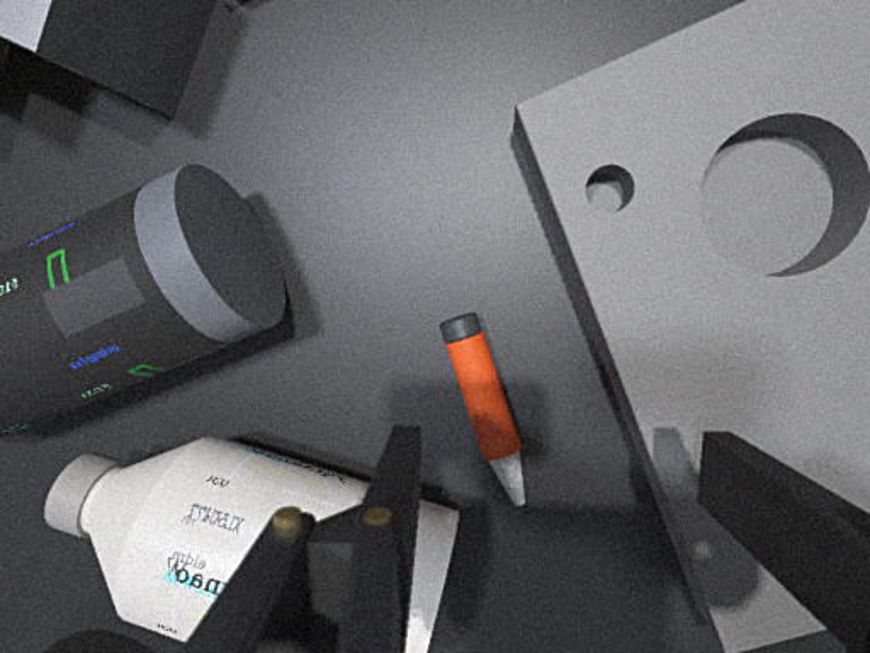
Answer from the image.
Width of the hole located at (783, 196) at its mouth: 52 millimeters
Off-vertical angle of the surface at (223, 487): 30 deg
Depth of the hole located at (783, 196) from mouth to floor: 20 millimeters
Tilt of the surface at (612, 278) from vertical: 90 deg
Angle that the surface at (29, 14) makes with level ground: 0 deg
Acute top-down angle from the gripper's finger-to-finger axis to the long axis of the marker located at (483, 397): 70 deg
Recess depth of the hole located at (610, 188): 18 millimeters
